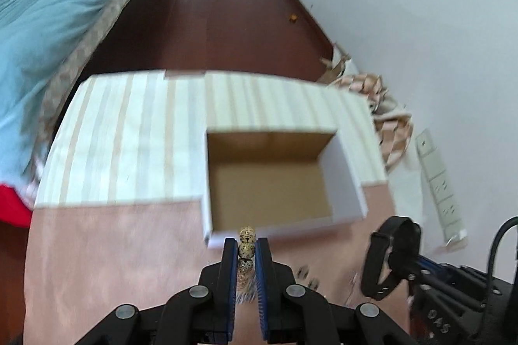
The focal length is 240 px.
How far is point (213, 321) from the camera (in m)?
0.06
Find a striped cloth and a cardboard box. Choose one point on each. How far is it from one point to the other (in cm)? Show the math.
Striped cloth: pixel (131, 138), depth ≈ 32.7 cm
Cardboard box: pixel (280, 184), depth ≈ 33.0 cm
Difference across the image ≈ 23.1 cm
Depth difference = 33.0 - 32.7 = 0.3 cm
Distance = √(difference across the image² + depth difference²) = √(23.1² + 0.3²) = 23.1 cm
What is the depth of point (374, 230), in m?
0.33
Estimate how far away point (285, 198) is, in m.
0.32
